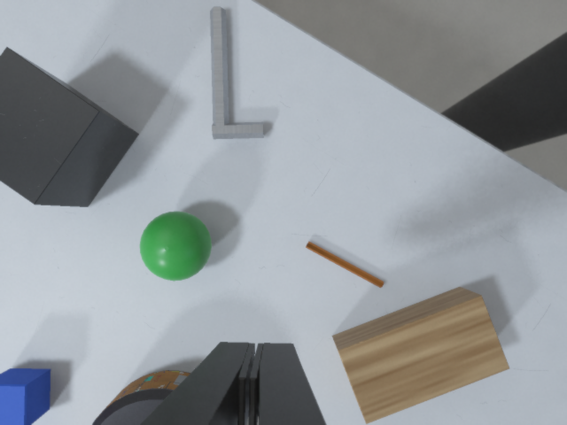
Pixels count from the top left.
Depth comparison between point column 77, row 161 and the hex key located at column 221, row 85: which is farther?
The hex key located at column 221, row 85 sits farther back.

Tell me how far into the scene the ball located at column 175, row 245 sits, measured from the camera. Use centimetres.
About 21.5 centimetres.

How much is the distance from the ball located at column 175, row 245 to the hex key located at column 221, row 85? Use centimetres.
I get 10.1 centimetres.

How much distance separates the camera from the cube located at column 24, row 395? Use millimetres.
It's 228 millimetres away.

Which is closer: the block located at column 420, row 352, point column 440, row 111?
Going with the block located at column 420, row 352.

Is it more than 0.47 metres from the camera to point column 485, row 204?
no

